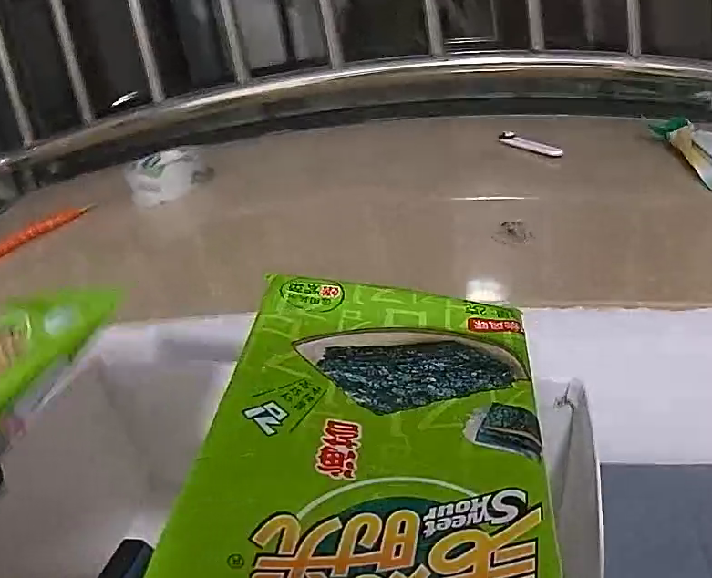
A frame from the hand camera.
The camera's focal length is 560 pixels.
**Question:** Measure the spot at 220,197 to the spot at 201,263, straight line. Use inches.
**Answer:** About 6.7 in

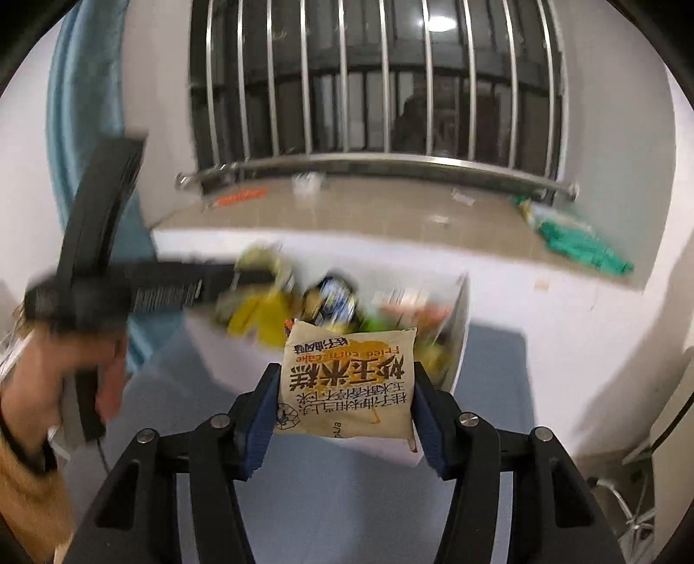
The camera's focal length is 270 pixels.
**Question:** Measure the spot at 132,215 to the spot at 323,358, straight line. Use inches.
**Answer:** About 26.8 in

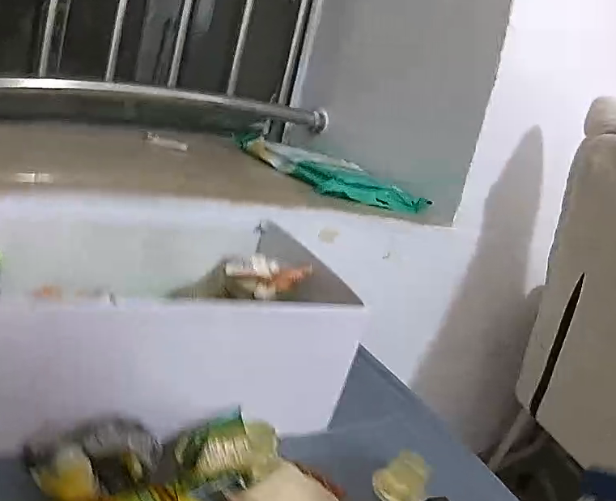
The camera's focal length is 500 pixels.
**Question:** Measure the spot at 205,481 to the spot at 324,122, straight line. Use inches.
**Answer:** About 37.6 in

